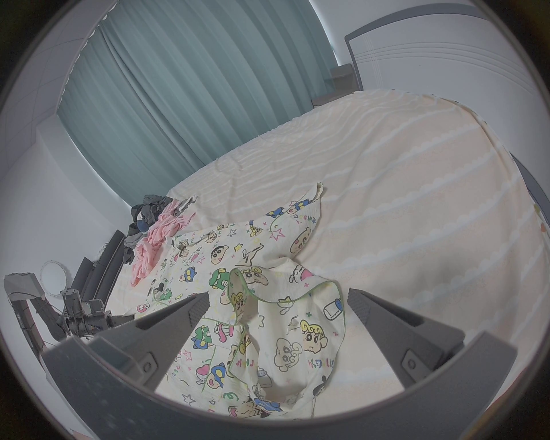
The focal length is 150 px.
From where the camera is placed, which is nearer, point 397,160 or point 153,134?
point 397,160

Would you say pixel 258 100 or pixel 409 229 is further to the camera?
pixel 258 100

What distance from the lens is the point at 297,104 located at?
44.25 inches

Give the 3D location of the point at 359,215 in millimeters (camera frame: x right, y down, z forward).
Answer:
(149, -8, 241)

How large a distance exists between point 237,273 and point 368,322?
18.5 centimetres

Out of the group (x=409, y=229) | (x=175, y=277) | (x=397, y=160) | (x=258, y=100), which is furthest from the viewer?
(x=258, y=100)

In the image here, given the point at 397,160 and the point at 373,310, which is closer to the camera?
the point at 373,310

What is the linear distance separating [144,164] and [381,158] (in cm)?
226.4

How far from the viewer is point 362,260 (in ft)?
0.652

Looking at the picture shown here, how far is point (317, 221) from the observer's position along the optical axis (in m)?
0.279

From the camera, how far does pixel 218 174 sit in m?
0.819

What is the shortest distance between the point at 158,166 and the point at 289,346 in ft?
6.868

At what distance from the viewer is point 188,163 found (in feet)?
4.700

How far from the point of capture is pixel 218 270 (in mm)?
298

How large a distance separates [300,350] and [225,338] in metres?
0.130

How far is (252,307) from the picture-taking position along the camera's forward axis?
0.746 ft

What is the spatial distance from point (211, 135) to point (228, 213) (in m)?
1.227

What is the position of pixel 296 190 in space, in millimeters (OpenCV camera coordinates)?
(55, -76, 375)

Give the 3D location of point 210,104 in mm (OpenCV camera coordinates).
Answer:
(-570, -1018, 1047)

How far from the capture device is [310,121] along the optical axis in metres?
0.652

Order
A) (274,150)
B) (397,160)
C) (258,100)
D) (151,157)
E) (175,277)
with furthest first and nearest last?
(151,157) > (258,100) > (274,150) > (175,277) > (397,160)

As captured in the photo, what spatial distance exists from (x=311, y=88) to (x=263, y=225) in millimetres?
1450

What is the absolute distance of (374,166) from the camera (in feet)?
0.865
